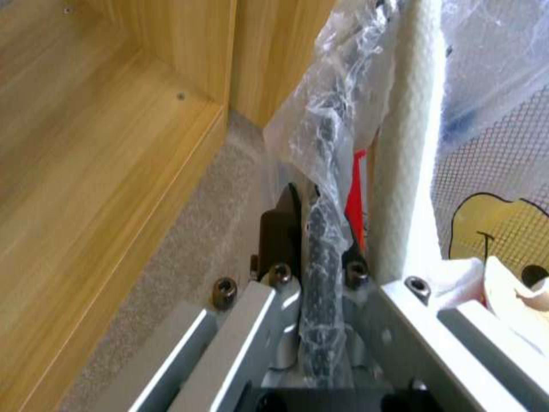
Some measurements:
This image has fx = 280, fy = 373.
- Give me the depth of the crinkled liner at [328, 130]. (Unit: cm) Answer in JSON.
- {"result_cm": 11.3}
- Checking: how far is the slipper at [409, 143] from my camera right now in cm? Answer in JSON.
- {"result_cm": 9.9}
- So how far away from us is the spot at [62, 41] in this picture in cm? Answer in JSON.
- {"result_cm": 51.0}
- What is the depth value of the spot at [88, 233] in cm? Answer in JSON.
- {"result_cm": 39.6}
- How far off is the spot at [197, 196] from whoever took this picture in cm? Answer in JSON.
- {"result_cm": 55.0}
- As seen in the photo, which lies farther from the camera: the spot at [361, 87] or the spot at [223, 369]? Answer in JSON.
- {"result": "spot at [361, 87]"}
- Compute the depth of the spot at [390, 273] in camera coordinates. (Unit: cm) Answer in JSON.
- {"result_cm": 10.0}
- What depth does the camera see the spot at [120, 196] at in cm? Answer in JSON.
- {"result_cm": 42.5}
